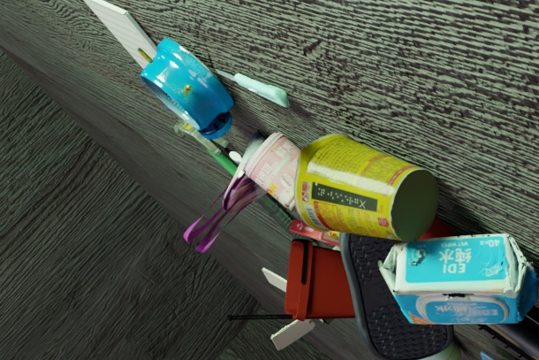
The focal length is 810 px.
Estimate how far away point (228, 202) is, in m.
1.047
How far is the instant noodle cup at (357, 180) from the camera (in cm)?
76.8
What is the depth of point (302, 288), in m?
1.316
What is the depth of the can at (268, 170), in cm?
99.0
